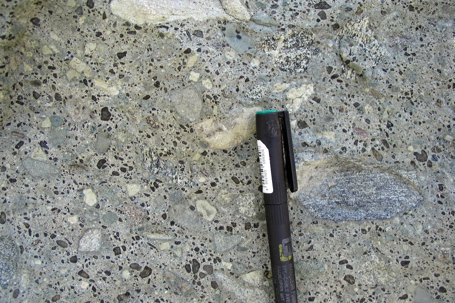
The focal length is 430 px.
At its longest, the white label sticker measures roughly 1.0 in.
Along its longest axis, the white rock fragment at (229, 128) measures 1.3 in.
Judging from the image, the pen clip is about 1.6 in long.
